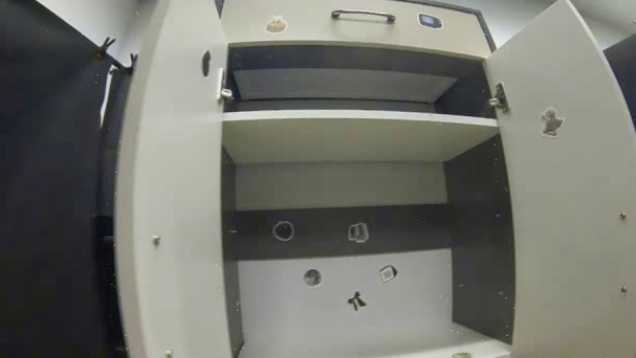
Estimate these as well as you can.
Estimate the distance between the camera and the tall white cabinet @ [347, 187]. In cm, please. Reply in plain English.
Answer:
It's roughly 74 cm from the lens.
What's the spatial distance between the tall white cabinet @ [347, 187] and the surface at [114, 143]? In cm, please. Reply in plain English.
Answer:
My estimate is 83 cm.
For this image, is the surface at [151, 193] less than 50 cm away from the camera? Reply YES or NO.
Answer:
YES.
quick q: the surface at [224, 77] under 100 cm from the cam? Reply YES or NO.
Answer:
YES.
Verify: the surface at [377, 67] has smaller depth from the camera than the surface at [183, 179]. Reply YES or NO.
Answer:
NO.
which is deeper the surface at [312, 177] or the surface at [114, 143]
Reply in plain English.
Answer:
The surface at [114, 143] is the more distant one.
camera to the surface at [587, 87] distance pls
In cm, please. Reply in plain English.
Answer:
It's 31 cm away.
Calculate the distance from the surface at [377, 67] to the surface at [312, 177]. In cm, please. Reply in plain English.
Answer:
My estimate is 29 cm.
